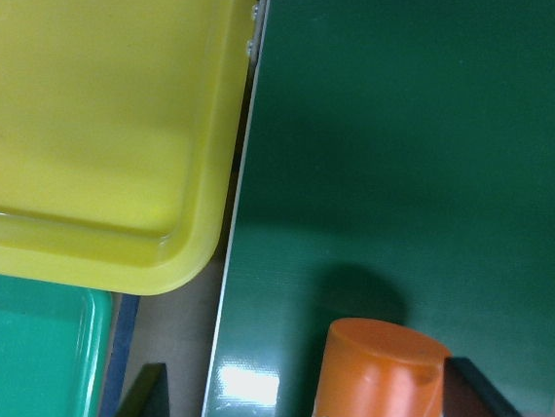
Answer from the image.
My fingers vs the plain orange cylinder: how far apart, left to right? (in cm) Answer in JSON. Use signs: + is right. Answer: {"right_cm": 2.5}
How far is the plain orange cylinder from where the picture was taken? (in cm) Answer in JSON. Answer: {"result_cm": 15.1}
